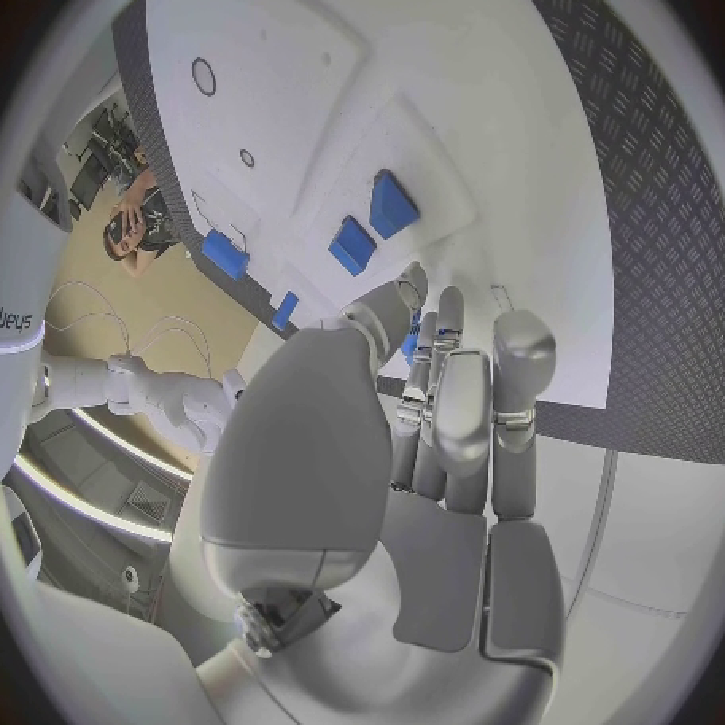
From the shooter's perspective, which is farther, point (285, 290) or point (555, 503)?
point (555, 503)

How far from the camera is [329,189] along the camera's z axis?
113mm

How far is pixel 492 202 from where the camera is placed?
70 millimetres

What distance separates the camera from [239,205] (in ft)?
0.514

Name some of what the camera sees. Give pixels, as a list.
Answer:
- small blue peg (412, 334)

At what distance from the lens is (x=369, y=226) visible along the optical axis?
0.364 ft

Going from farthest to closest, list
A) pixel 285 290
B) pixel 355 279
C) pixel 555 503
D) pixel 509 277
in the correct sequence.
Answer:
pixel 555 503
pixel 285 290
pixel 355 279
pixel 509 277

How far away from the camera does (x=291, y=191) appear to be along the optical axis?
0.384 ft

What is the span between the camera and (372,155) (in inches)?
3.05

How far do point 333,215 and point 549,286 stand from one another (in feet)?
0.406

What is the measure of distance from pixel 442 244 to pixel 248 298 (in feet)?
1.672

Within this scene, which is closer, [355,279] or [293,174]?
[293,174]

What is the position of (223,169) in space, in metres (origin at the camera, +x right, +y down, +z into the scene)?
(-0.111, -0.122, 0.126)

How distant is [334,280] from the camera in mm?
190

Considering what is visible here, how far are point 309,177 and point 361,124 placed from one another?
0.048m

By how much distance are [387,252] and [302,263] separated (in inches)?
4.09

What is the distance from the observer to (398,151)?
2.82 inches

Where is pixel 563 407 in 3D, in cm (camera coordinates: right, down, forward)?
(19.7, 3.5, 15.5)
